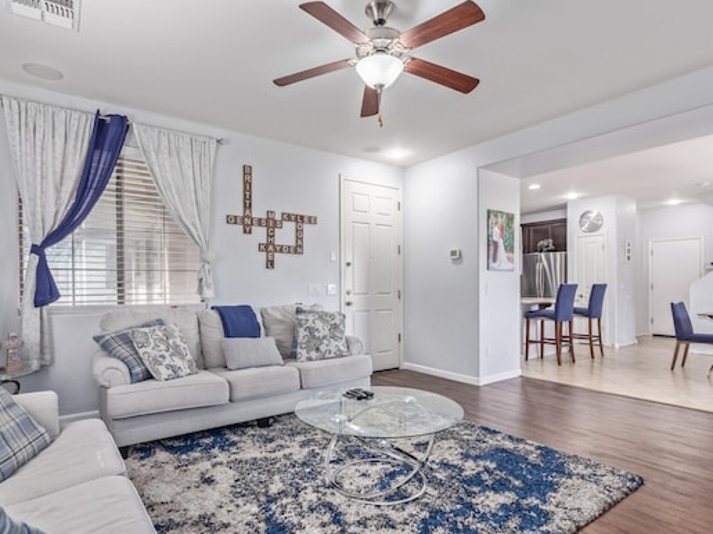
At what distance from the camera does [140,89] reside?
330 centimetres

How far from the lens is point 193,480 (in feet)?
7.74

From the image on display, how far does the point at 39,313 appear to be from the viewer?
314 cm

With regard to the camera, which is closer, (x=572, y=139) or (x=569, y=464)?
(x=569, y=464)

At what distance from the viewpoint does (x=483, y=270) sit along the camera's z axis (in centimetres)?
481

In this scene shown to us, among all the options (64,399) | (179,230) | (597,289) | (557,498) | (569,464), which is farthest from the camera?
(597,289)

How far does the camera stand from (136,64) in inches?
115

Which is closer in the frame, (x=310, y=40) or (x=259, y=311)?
(x=310, y=40)

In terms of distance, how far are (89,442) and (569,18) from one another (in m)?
3.35

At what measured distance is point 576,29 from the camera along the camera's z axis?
266 cm

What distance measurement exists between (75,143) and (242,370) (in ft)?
7.50

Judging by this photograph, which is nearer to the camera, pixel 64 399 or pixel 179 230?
pixel 64 399

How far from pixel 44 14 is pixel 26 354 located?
2.30 m

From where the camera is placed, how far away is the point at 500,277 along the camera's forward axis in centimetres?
503

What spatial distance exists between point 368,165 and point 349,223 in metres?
0.81

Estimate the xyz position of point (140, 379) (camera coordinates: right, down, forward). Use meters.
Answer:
(-1.50, 0.78, 2.87)

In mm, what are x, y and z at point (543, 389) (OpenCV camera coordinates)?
(1950, 1289, 4564)

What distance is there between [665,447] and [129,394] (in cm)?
360

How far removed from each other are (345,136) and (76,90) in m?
2.38

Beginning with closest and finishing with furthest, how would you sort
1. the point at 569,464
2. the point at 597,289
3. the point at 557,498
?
the point at 557,498 → the point at 569,464 → the point at 597,289

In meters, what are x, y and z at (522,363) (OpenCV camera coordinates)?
(2.28, 1.33, 5.99)

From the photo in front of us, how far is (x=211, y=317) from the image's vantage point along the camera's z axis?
368cm

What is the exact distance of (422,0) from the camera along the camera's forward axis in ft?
7.62
